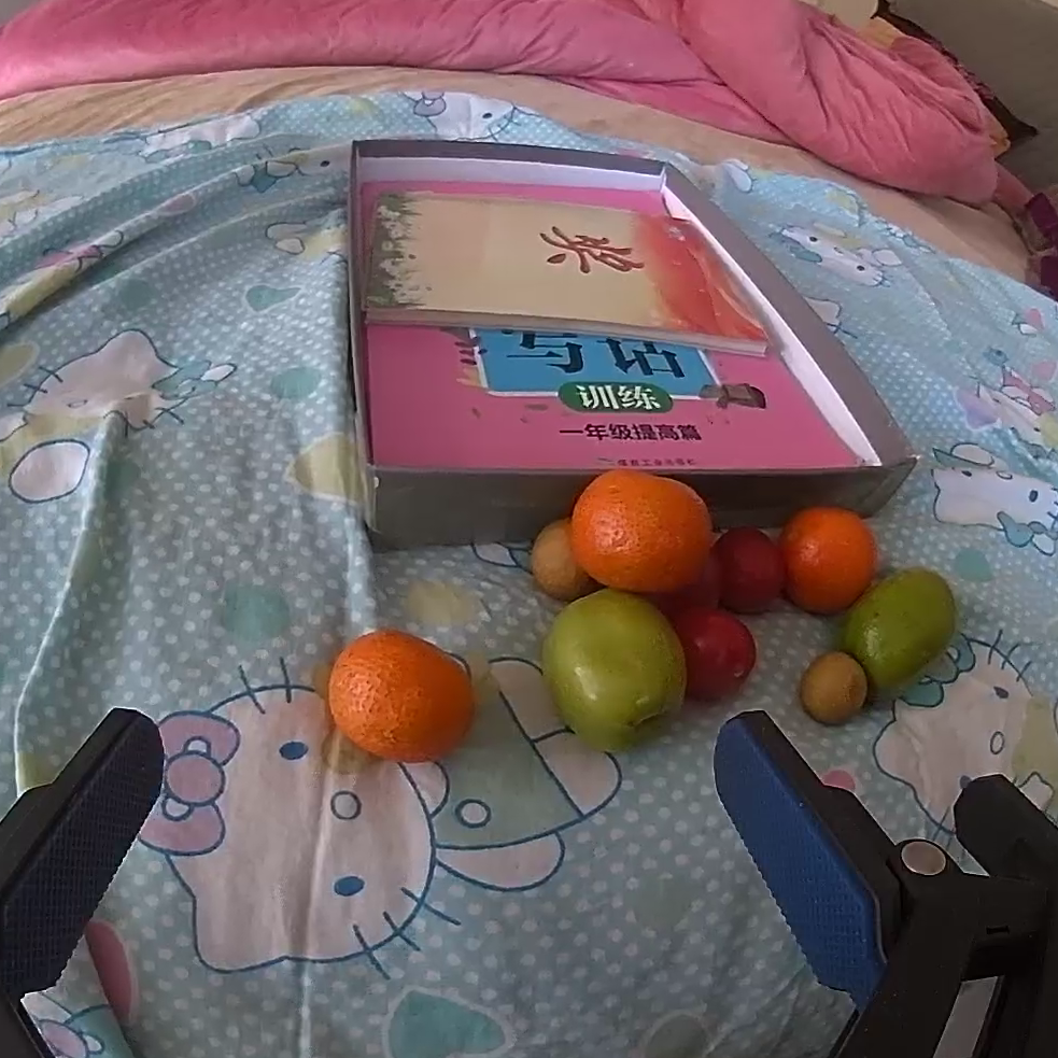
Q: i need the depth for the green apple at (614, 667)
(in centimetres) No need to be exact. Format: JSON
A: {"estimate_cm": 16}
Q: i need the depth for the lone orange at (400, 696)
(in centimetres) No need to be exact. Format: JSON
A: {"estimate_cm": 16}
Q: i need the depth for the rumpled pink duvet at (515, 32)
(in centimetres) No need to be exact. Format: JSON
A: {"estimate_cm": 62}
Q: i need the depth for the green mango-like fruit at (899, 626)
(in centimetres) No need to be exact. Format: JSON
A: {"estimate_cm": 18}
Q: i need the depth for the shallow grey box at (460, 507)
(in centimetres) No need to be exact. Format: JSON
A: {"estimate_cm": 21}
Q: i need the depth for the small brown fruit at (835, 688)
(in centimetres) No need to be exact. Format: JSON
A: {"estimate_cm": 18}
